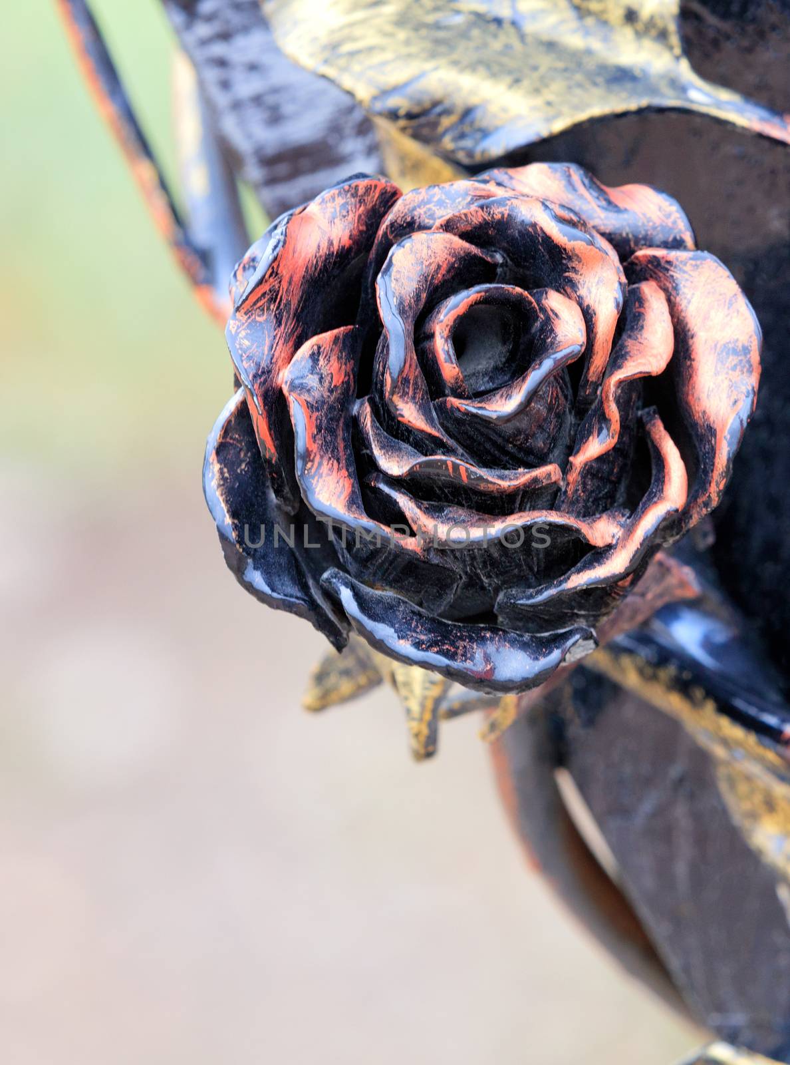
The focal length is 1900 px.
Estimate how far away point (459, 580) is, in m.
0.261
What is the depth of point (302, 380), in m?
0.252
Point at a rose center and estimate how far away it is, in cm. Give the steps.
Location: (488, 347)
Edges: (483, 392), (490, 305)
Size in the image = √((490 - 483)² + (392 - 305)²) = 87 px
Actual size ≈ 1.2 cm
Depth = focal length × actual size / size in the image = 1900 × 1.2 / 87 = 26.2 cm
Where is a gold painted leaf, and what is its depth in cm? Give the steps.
Location: (421, 705)
Edges: (414, 665), (428, 757)
Size in the image = √((428 - 414)² + (757 - 665)²) = 93 px
Actual size ≈ 1.5 cm
Depth = focal length × actual size / size in the image = 1900 × 1.5 / 93 = 30.6 cm
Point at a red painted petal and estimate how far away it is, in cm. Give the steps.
Location: (299, 298)
Edges: (274, 487), (350, 180)
Size in the image = √((350 - 274)² + (487 - 180)²) = 316 px
Actual size ≈ 4.3 cm
Depth = focal length × actual size / size in the image = 1900 × 4.3 / 316 = 25.9 cm
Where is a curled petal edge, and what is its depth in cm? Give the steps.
Location: (453, 641)
Edges: (324, 588), (586, 654)
Size in the image = √((586 - 324)² + (654 - 588)²) = 270 px
Actual size ≈ 3.6 cm
Depth = focal length × actual size / size in the image = 1900 × 3.6 / 270 = 25.3 cm
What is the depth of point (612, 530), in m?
0.255
